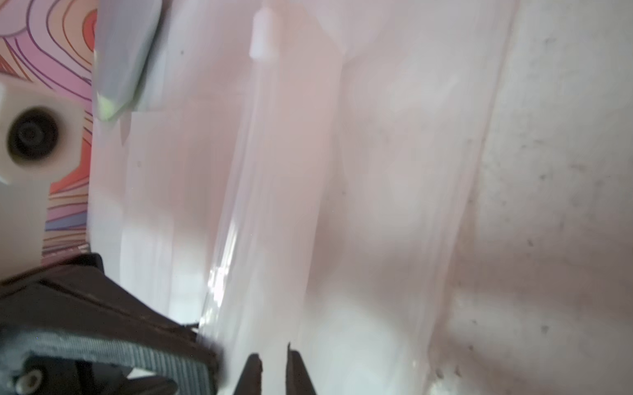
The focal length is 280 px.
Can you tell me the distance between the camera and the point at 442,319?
0.104 meters

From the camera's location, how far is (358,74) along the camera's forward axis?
126mm

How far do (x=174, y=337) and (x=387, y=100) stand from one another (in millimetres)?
117

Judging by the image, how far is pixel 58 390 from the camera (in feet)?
0.286

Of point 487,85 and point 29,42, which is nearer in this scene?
point 487,85

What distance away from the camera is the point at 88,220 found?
20.26 inches

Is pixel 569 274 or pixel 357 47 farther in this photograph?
pixel 357 47

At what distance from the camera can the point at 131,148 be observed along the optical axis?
34.0cm

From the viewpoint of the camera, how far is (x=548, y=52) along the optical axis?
90 millimetres

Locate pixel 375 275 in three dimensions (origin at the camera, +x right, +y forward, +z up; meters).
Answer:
(0.023, 0.119, -0.031)

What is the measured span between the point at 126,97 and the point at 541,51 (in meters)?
0.360

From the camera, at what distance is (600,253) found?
0.271 feet

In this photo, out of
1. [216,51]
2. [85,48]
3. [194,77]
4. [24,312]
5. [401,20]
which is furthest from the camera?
[85,48]

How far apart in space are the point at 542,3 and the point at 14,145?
170 mm

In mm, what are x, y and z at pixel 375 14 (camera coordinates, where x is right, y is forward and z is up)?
(23, 123, 71)

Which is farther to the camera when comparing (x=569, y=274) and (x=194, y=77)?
(x=194, y=77)

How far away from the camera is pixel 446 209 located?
0.104m

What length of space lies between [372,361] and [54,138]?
0.496ft

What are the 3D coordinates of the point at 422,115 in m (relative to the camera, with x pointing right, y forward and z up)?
(0.037, 0.109, 0.027)

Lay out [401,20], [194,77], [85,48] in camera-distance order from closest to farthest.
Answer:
[401,20] < [194,77] < [85,48]

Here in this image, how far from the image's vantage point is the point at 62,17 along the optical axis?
1.631 feet

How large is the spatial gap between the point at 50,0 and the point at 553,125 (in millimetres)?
781

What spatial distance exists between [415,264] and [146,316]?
0.337 feet
